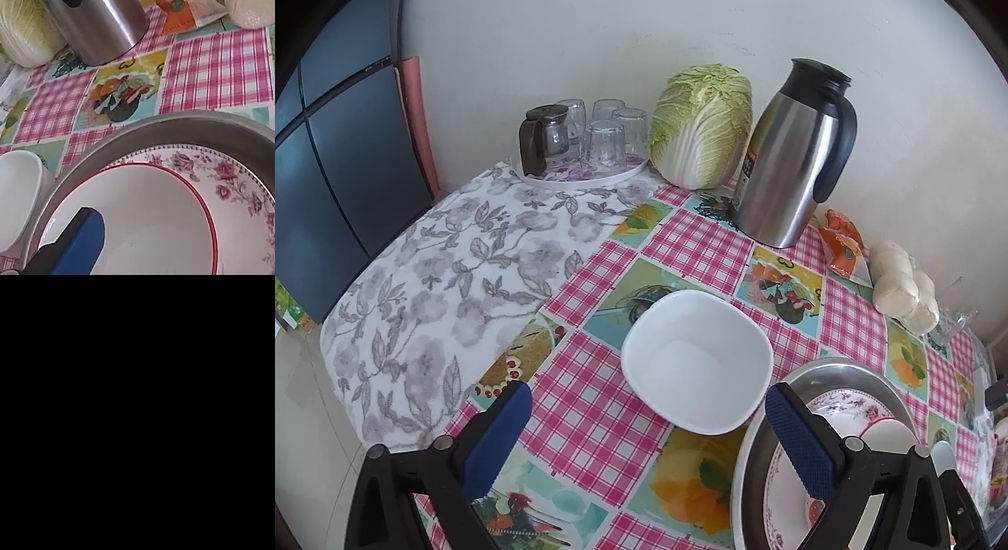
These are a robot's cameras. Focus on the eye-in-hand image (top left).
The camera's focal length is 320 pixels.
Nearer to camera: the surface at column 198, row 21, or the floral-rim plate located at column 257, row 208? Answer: Looking at the surface at column 198, row 21 and the floral-rim plate located at column 257, row 208, the camera sits closer to the floral-rim plate located at column 257, row 208.
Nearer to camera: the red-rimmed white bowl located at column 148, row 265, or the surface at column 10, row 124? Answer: Looking at the red-rimmed white bowl located at column 148, row 265 and the surface at column 10, row 124, the camera sits closer to the red-rimmed white bowl located at column 148, row 265.
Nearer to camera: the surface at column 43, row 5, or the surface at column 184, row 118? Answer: Looking at the surface at column 43, row 5 and the surface at column 184, row 118, the camera sits closer to the surface at column 184, row 118.
